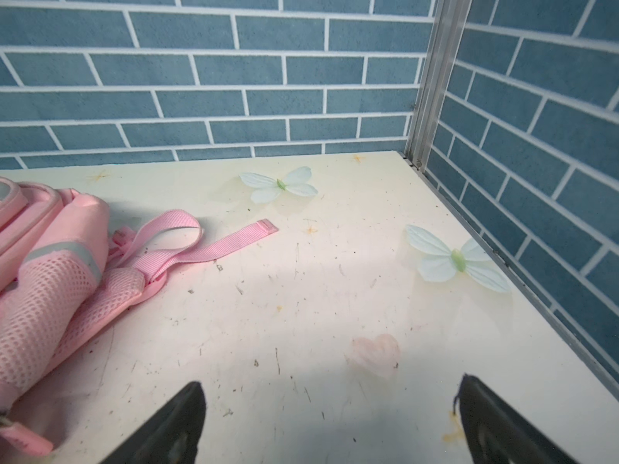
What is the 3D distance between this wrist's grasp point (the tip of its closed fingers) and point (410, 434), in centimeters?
10.8

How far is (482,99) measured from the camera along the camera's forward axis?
1.177 feet

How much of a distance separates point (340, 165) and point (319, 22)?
0.183m

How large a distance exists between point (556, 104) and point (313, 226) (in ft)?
0.938

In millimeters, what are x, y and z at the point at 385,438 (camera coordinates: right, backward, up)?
(47, -156, -120)

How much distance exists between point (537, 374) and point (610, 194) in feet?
0.550

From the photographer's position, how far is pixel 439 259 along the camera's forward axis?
0.902ft

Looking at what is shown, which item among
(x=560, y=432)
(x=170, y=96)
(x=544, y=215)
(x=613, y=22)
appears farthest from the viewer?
(x=170, y=96)

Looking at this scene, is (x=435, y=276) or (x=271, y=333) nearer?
(x=271, y=333)

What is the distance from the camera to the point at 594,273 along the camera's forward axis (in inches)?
9.12

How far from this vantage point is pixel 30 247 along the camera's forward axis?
0.700 ft

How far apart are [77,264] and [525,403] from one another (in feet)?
1.073

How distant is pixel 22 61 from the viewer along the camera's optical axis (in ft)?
1.189

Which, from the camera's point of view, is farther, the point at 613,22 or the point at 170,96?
the point at 170,96

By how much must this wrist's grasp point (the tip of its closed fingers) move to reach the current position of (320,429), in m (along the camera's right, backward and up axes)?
(0.001, -0.067, -0.063)

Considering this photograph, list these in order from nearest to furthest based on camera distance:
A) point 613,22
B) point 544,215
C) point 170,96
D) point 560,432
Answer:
point 560,432 < point 613,22 < point 544,215 < point 170,96

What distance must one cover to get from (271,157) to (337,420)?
1.259 feet

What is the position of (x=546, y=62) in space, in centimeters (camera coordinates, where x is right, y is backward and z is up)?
(25.6, -27.0, 17.0)

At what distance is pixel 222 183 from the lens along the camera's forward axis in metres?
0.390

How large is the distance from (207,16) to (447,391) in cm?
46.2

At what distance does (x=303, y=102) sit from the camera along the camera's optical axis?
42.0 cm

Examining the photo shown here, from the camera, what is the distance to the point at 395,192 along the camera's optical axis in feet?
1.228

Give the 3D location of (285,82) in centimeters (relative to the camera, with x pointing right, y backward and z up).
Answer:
(-3.4, -40.2, 21.0)

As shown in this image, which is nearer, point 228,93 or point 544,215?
point 544,215

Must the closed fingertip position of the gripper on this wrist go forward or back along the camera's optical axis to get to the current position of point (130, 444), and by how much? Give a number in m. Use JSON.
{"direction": "back", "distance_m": 0.025}

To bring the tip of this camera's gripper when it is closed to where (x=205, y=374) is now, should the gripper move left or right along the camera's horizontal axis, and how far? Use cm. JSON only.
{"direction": "left", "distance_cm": 8.0}

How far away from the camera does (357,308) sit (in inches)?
8.94
